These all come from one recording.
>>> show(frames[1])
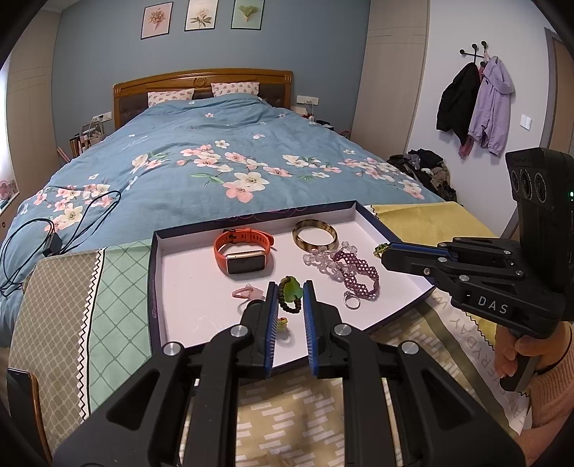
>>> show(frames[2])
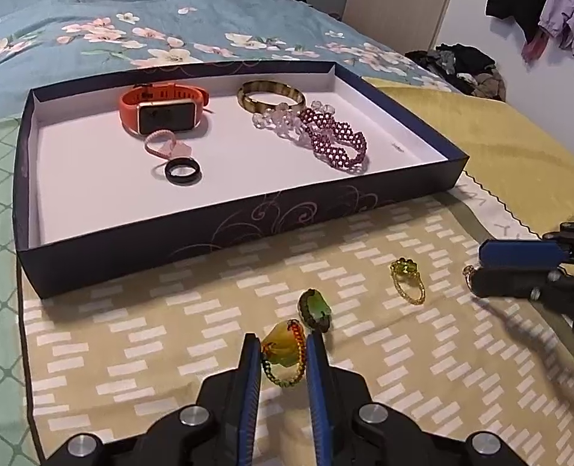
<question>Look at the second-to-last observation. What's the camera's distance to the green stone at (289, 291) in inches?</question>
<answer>4.9</answer>
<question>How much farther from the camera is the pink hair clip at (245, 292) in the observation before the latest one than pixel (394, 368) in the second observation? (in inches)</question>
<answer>2.2</answer>
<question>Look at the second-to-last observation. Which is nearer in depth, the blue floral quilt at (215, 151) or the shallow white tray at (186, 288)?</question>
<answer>shallow white tray</answer>
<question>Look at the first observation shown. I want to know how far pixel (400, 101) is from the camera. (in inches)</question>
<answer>65.1</answer>
